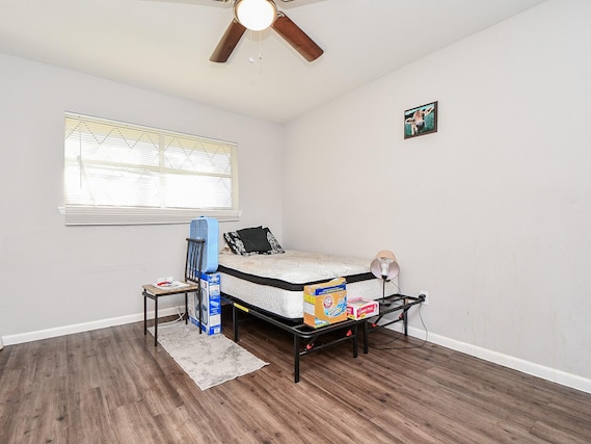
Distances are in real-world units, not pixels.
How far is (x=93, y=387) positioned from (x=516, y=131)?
355 centimetres

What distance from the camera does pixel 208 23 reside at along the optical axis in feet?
7.40

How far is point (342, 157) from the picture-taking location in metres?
3.64

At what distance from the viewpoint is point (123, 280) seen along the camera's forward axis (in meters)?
3.19

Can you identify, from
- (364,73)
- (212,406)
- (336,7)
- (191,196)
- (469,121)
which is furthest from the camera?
(191,196)

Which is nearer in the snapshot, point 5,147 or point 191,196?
point 5,147

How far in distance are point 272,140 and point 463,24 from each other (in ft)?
9.12

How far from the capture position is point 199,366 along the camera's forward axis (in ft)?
7.33

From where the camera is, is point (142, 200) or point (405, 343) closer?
point (405, 343)

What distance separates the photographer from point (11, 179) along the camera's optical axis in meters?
2.62

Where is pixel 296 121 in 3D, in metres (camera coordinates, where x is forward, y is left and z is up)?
(4.38, -0.01, 1.50)

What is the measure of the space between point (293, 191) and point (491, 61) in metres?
2.71

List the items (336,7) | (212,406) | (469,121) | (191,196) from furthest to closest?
(191,196) > (469,121) > (336,7) > (212,406)

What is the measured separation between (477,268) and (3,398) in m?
3.49

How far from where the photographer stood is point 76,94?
2936 millimetres

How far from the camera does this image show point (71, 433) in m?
1.51

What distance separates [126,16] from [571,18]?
123 inches

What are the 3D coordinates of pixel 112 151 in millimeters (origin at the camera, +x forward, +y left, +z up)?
(3204, 2046, 789)

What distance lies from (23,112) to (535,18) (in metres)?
4.35

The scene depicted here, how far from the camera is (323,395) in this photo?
190 centimetres

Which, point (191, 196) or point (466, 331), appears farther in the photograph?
point (191, 196)

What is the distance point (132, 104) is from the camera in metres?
3.28

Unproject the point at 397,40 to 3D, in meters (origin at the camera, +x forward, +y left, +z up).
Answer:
(2.54, -0.86, 1.55)
